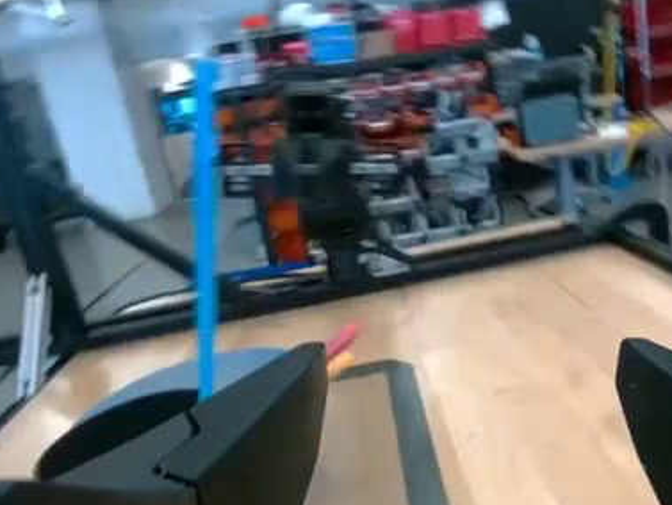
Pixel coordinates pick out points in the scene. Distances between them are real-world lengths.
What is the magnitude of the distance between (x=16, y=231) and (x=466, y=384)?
568 mm

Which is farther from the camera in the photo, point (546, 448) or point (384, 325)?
point (384, 325)

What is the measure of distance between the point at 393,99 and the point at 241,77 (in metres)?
0.85

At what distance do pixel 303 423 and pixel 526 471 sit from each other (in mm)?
317

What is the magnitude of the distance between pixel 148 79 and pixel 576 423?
17.090 ft

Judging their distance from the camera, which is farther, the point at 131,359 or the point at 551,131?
the point at 551,131

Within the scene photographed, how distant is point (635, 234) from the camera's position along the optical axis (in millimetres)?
712

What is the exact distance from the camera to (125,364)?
708 mm

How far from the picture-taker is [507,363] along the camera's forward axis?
50.0cm

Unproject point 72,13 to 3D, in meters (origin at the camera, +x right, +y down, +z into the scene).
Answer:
(-2.081, -1.909, 4.955)

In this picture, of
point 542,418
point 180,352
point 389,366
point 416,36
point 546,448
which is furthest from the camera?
point 416,36

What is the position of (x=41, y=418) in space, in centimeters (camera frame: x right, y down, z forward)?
(-29.1, 16.7, 61.6)

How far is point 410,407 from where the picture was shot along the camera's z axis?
469mm

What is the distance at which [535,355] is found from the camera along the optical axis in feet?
1.65

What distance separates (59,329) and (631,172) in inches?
155.01

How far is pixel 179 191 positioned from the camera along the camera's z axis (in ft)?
17.28

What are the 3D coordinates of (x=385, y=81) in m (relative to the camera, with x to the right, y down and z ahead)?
(0.207, -0.683, 2.314)

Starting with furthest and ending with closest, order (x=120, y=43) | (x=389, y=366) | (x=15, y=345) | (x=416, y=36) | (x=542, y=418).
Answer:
(x=120, y=43) > (x=416, y=36) > (x=15, y=345) > (x=389, y=366) > (x=542, y=418)

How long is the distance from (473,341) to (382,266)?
0.25m

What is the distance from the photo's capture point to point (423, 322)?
63.3cm

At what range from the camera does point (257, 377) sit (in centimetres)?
8.8

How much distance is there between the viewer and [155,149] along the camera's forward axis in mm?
5193

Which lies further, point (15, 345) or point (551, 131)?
point (551, 131)
